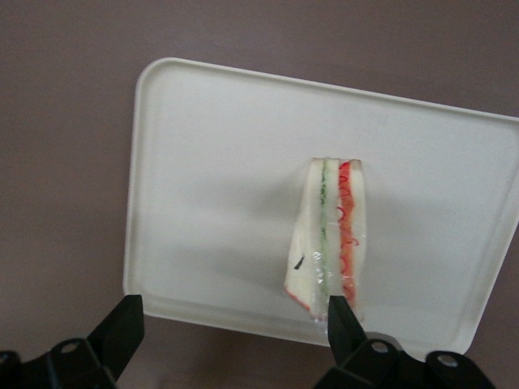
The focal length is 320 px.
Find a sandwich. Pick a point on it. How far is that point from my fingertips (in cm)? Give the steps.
Where the fingertips would meet: pixel (238, 299), depth ≈ 16.3 cm
Sandwich: pixel (331, 243), depth ≈ 29.2 cm
Ahead = object depth − fingertip depth = 29.2 − 16.3 = 12.9 cm
Right of the fingertips ≈ 7.7 cm
Down from the fingertips ≈ -1.1 cm
Total distance = √(ahead² + right² + down²) = √(12.9² + 7.7² + (-1.1)²) = 15.1 cm
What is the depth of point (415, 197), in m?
0.307
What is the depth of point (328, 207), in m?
0.294
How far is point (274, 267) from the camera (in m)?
0.330
